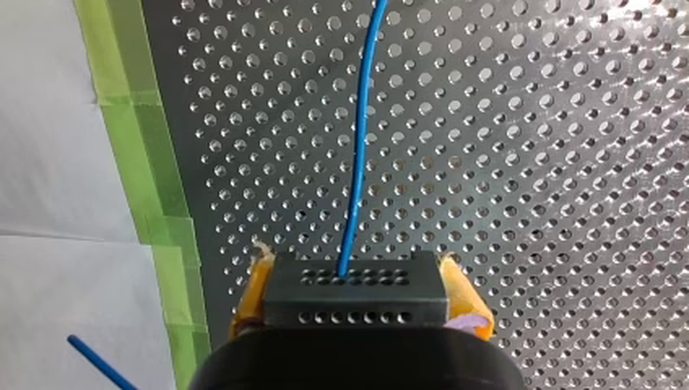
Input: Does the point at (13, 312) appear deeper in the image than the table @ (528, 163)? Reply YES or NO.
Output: YES
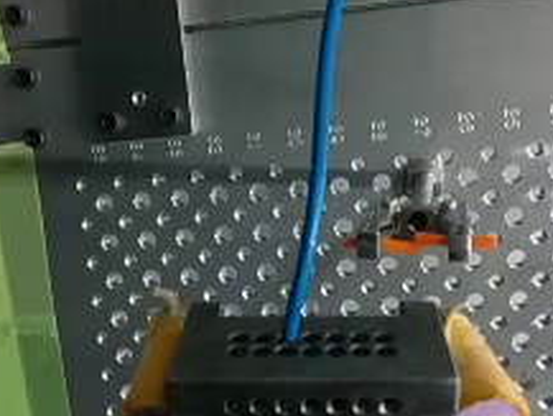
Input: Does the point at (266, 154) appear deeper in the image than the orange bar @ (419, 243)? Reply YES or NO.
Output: YES
